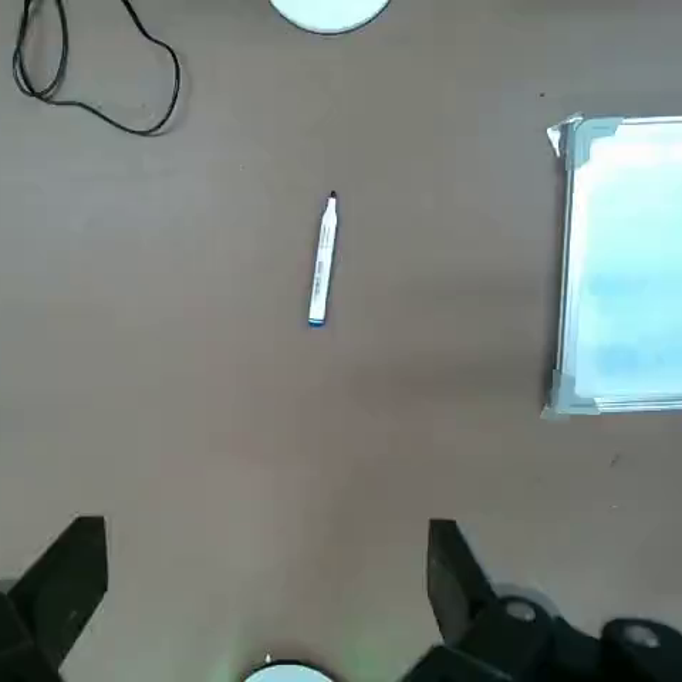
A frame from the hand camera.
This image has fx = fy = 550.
<question>In the wrist view, how should the gripper be shifted to sit in line with the marker at pixel x=330, y=219?</question>
<answer>right: 3.2cm; up: 12.9cm</answer>
<question>What's the camera's distance to the marker at pixel x=330, y=219?</question>
<answer>55.8cm</answer>
